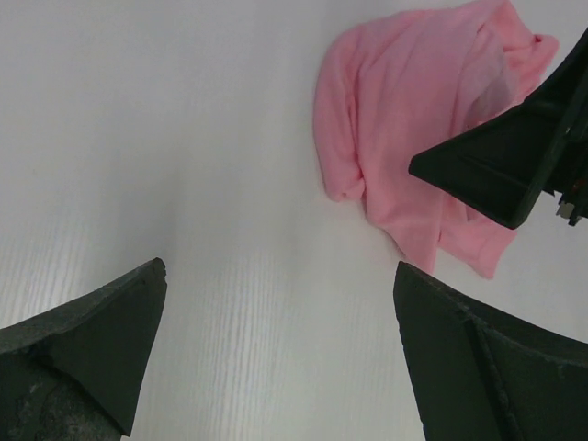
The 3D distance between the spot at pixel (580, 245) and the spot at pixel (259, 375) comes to 41 cm.
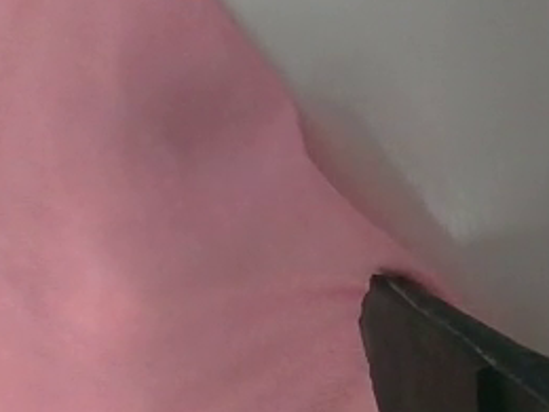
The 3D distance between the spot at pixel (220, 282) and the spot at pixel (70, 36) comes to 6 cm.
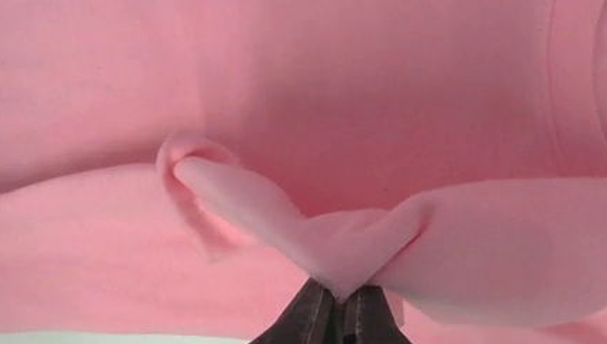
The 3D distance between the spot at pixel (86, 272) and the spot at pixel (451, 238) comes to 22 cm.
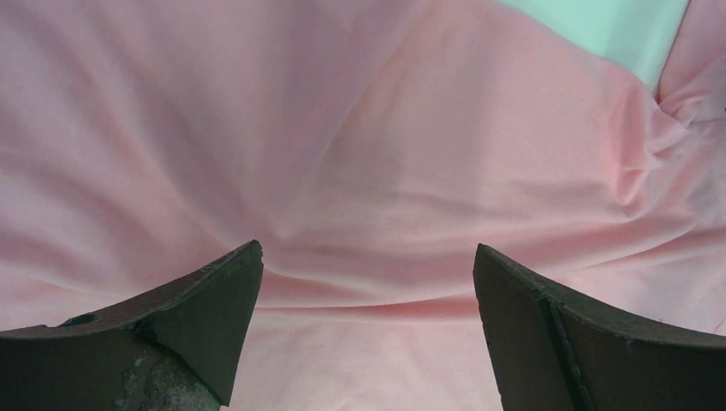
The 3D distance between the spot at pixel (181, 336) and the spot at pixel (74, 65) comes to 11 cm.
